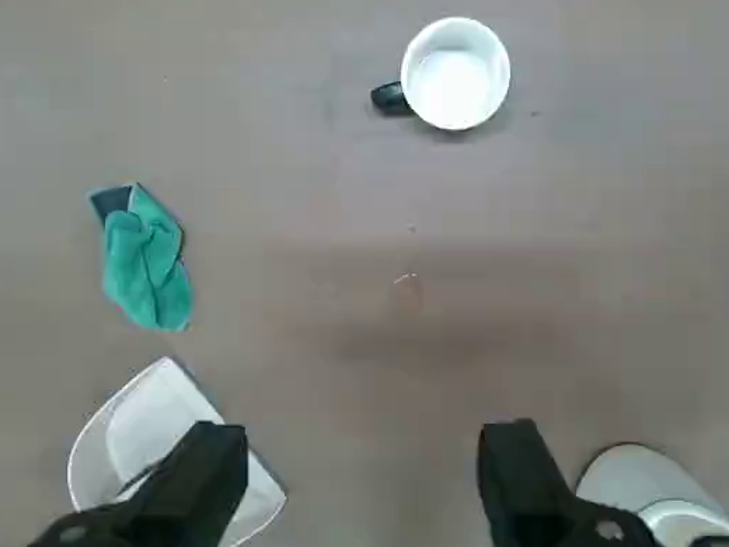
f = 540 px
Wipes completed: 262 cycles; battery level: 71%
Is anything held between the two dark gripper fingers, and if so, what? Nothing is held between them
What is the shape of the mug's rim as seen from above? Round
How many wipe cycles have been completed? 262 cycles
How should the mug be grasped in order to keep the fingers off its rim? By its dark handle
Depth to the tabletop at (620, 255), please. 566 mm.
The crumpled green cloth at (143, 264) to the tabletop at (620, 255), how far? 506 mm.
